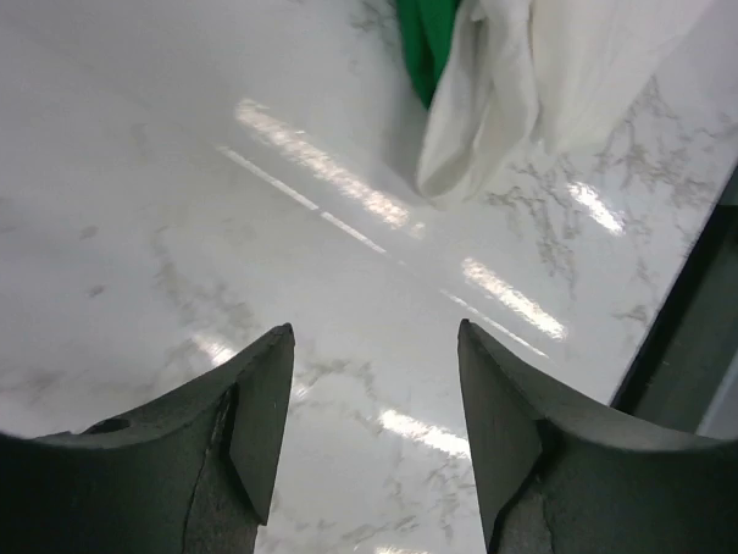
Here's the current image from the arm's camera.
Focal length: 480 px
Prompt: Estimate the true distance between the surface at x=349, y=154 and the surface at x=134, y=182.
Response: 91 millimetres

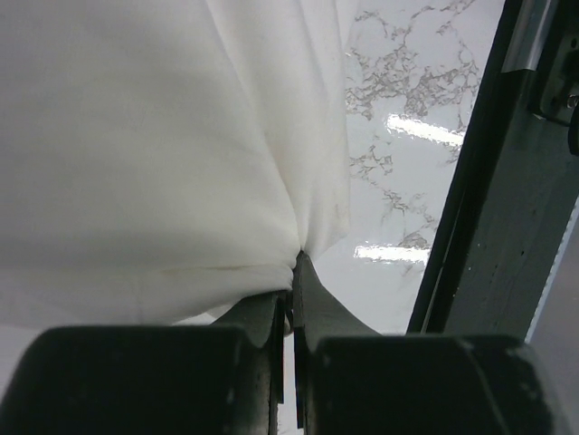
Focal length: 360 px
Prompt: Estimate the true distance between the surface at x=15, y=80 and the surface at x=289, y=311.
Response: 145 millimetres

